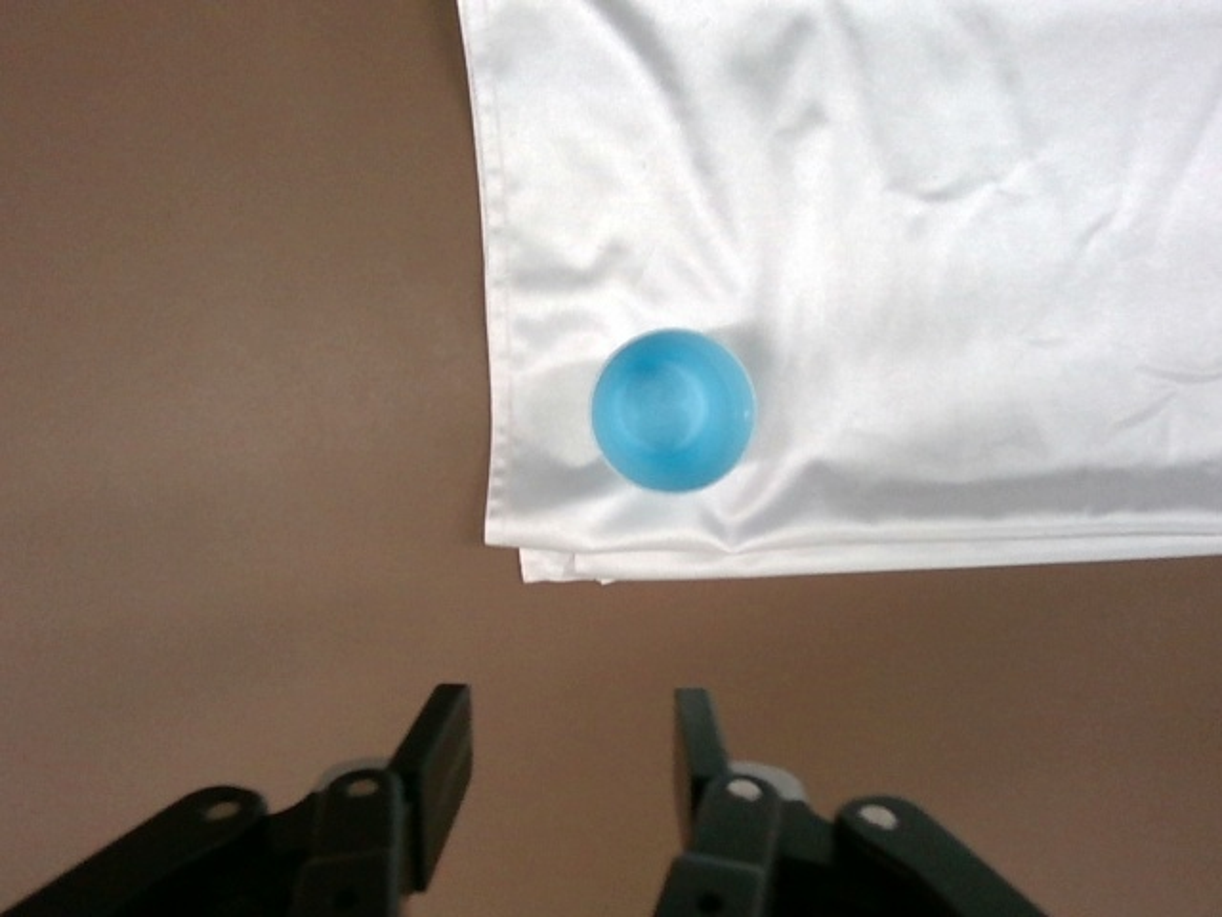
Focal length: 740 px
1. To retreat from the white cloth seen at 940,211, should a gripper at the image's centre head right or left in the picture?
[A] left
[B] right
[A]
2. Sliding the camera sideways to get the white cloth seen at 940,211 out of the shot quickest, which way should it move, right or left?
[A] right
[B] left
[B]
